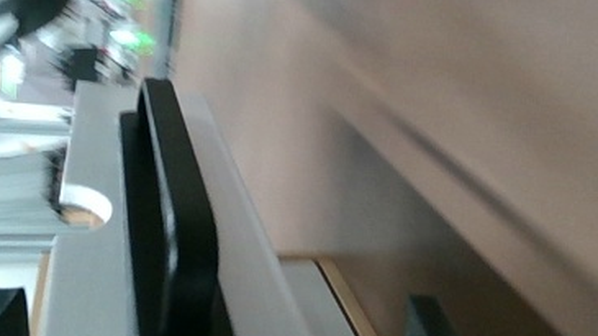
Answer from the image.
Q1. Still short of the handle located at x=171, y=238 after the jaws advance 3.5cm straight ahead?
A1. Nope

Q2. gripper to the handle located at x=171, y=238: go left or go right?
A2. Left

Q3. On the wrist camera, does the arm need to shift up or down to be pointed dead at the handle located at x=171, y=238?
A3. Up

